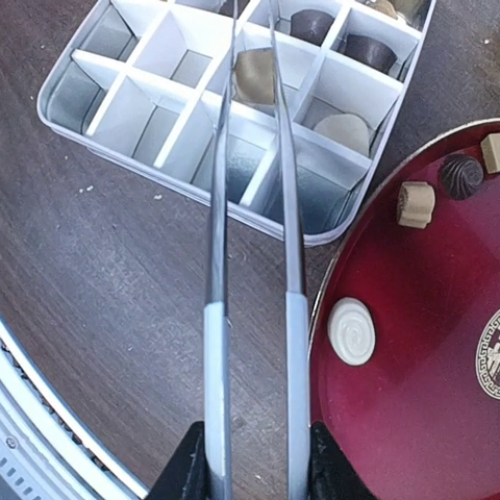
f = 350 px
**Question:** Seen through the front of a slide of this image, which side holds the red plate @ (425, 431), left or right?
**Answer:** right

**Question:** Should someone behind the camera, looking the same way, grab the dark chocolate @ (461, 172) with their right or left hand to avoid reaching across their body?
**Answer:** right

**Question:** Would the red plate @ (425, 431) be on the right or left hand side of a person looking over the camera's shoulder?
**Answer:** right

